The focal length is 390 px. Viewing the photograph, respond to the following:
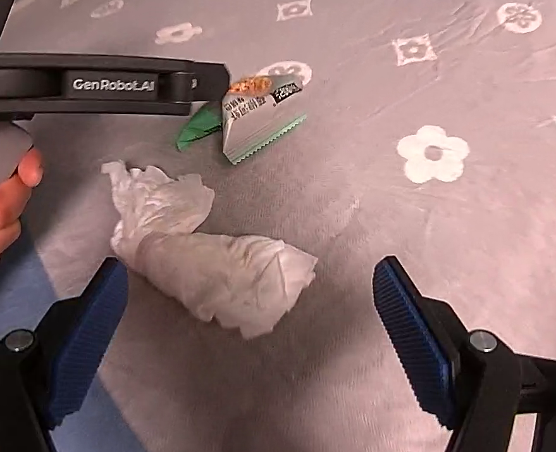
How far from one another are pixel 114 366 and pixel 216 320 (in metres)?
0.057

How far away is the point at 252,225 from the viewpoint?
0.708 ft

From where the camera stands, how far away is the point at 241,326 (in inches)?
6.76

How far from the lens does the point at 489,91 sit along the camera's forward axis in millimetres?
240

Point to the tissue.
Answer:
(212, 248)

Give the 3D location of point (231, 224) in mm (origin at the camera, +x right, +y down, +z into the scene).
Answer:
(-26, -1, 217)

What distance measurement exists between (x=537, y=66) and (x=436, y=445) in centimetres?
27.3

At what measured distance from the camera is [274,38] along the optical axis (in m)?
0.318

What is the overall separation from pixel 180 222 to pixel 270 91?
9.5cm

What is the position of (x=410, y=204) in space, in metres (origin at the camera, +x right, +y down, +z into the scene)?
(0.074, -0.010, 0.209)

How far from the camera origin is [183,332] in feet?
0.598

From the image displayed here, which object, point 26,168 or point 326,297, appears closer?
point 26,168

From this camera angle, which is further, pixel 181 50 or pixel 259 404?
pixel 181 50

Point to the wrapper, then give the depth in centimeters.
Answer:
(244,121), 21.5 centimeters

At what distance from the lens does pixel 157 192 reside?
209 mm

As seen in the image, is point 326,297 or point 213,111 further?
point 213,111

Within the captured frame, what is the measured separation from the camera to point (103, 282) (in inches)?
4.11

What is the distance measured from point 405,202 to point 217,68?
124mm

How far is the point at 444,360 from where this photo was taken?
8.0 centimetres
